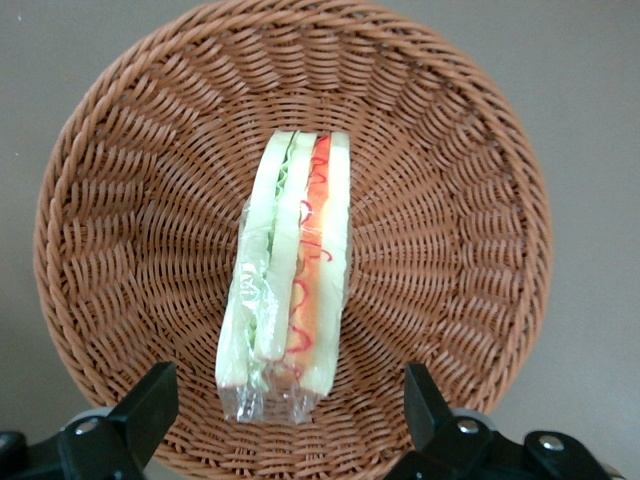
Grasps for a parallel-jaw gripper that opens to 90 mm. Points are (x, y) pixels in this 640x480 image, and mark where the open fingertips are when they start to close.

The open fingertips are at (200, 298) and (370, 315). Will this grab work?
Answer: Yes

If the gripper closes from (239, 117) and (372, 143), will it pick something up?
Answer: No

